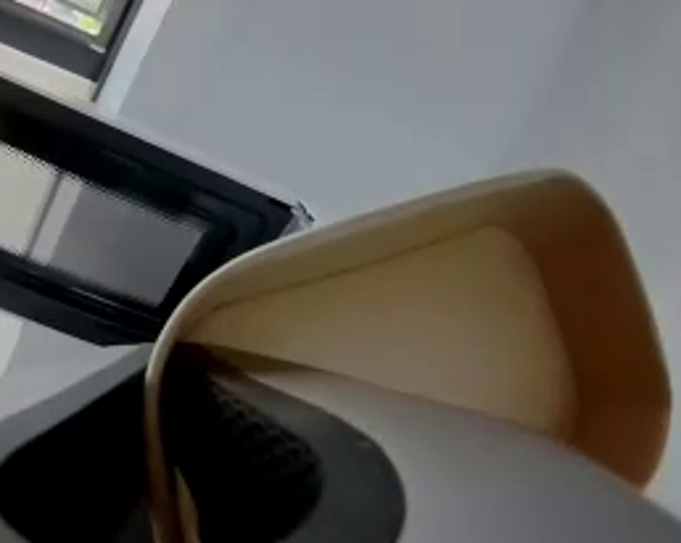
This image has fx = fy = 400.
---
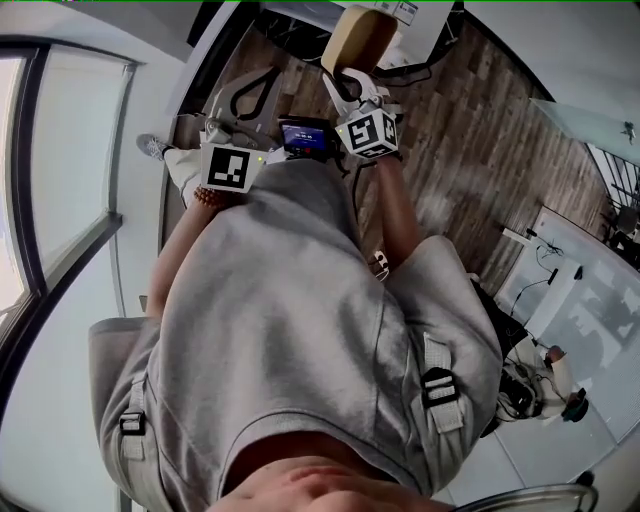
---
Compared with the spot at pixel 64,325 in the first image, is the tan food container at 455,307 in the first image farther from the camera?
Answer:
no
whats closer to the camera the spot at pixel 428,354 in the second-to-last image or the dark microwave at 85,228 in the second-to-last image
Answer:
the spot at pixel 428,354 in the second-to-last image
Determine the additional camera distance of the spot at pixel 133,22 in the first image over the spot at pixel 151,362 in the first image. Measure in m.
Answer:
approx. 0.518 metres
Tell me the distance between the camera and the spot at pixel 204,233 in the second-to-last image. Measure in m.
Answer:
approx. 0.343 metres
